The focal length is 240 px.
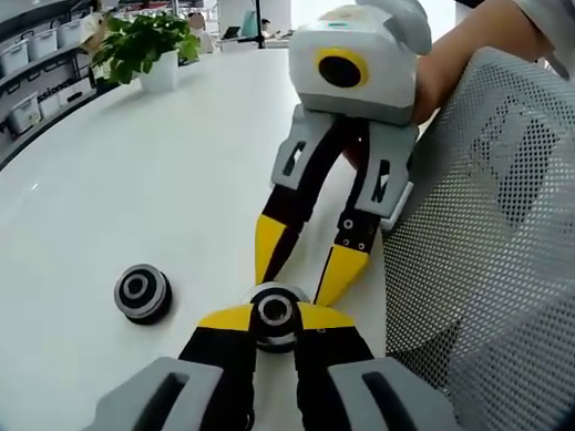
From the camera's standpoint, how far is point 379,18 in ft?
0.271

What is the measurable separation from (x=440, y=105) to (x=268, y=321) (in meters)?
0.223

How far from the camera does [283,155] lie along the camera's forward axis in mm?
157

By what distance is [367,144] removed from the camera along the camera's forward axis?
0.445 ft

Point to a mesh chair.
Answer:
(512, 217)

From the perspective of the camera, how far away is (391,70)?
0.305 feet

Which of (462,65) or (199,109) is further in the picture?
(199,109)

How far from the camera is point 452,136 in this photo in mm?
157

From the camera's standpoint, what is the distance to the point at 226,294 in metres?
0.153

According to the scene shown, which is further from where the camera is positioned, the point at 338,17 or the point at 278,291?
the point at 278,291

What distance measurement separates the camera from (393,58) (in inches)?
3.45

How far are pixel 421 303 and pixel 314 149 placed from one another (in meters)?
0.138

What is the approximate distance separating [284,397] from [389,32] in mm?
204

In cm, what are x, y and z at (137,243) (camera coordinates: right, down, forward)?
(-13.5, 2.7, 18.0)

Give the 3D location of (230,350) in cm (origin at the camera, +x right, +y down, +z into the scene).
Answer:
(-2.0, 4.9, 7.3)

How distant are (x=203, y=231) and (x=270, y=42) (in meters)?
3.438

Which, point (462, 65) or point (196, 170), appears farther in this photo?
point (196, 170)

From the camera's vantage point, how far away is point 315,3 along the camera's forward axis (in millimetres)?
3508
